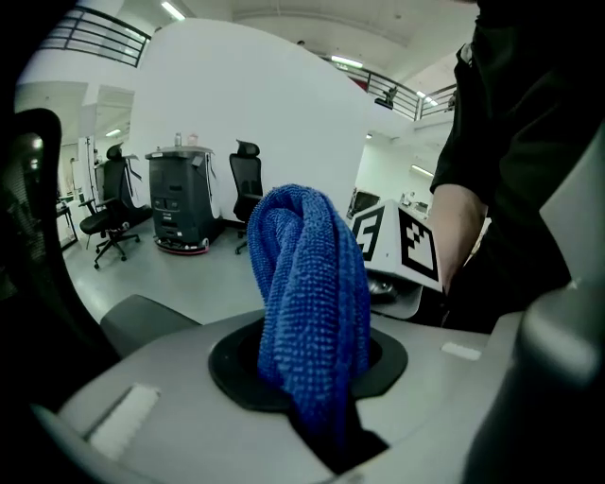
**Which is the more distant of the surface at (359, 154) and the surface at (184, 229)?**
the surface at (359, 154)

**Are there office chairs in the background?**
Yes, by the white wall.

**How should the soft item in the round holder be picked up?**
Pinch its folded top and lift gently.

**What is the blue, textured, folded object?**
A cloth or towel.

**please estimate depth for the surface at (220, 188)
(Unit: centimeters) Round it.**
167 cm

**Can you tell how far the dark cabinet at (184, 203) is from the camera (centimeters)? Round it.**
108 cm

